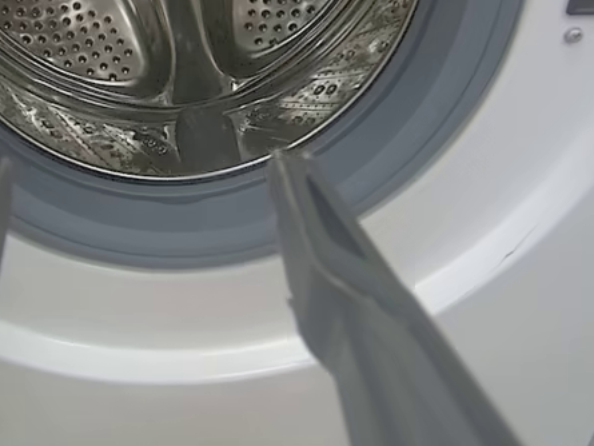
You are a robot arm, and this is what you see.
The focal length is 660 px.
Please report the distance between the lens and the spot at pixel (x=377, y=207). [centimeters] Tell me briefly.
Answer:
Roughly 41 cm from the viewpoint.
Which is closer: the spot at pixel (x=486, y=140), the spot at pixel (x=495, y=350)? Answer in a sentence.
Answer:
Pretty sure it's the spot at pixel (x=486, y=140).
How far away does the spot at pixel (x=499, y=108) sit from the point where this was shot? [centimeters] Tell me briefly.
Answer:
39 cm or so.
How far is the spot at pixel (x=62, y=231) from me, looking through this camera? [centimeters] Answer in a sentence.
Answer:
That's 38 cm.
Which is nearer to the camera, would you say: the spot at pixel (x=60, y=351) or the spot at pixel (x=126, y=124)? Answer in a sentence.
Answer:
The spot at pixel (x=60, y=351) is the nearer one.
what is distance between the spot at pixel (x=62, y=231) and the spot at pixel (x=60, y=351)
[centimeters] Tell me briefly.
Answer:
~9 cm
